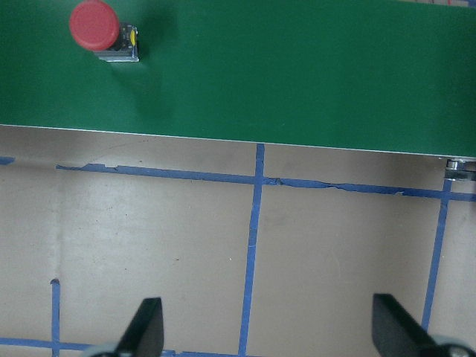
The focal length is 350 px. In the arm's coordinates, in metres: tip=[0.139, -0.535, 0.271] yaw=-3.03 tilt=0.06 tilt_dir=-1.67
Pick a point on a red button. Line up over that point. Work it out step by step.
Red button: pixel (94, 25)
Where the gripper would land: (247, 213)
Error right in the image ≈ -0.126 m
Error up in the image ≈ 0.182 m
Image right, in the arm's axes = (cos(yaw), sin(yaw)) = (cos(-3.03), sin(-3.03)) = (-0.994, -0.111)
Image up, in the arm's axes = (-sin(yaw), cos(yaw)) = (0.111, -0.994)
Move = error right × image right + error up × image up = -0.126 × (-0.994, -0.111) + 0.182 × (0.111, -0.994) = (0.145, -0.167) m
New position = tip + move = (0.139, -0.535) + (0.145, -0.167) = (0.284, -0.702) m
Length of the move = √(0.145² + (-0.167)²) = 0.221 m
Lined up before moving (within 0.02 m)? 0.221 ≥ 0.02, so no
